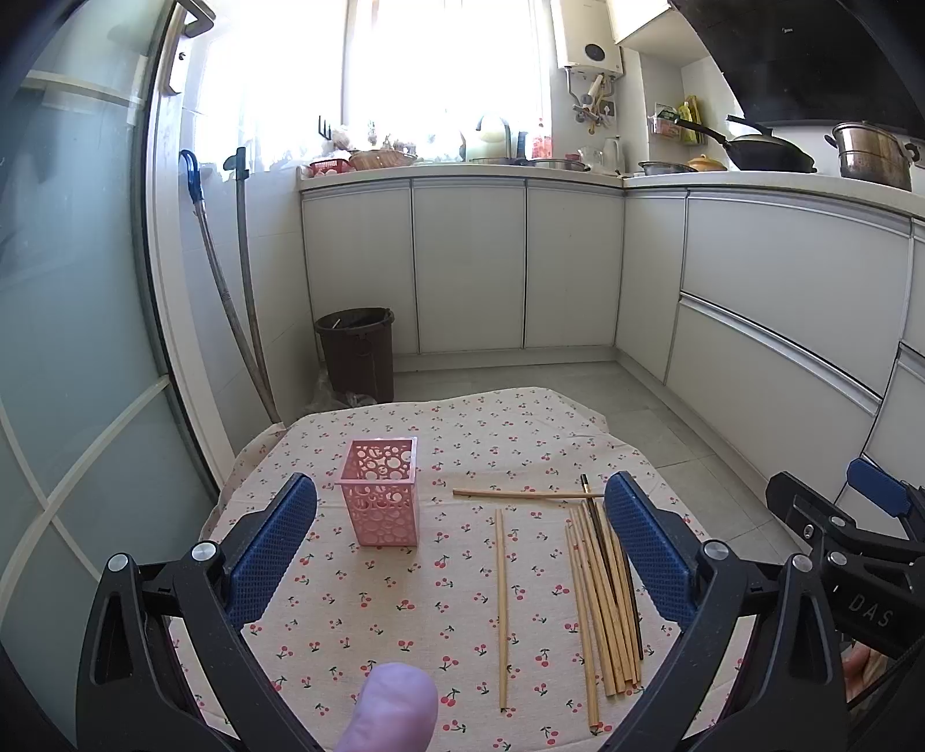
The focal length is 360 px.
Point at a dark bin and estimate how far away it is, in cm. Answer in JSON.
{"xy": [358, 335], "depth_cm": 100.8}
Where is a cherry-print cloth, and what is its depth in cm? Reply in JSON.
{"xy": [348, 609], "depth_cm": 28.0}
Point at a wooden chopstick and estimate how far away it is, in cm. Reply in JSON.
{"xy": [499, 518], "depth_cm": 39.0}
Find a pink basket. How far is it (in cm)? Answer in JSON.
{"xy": [387, 512], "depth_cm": 33.5}
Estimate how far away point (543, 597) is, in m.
0.293
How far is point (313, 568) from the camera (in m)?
0.321
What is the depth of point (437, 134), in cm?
150.6
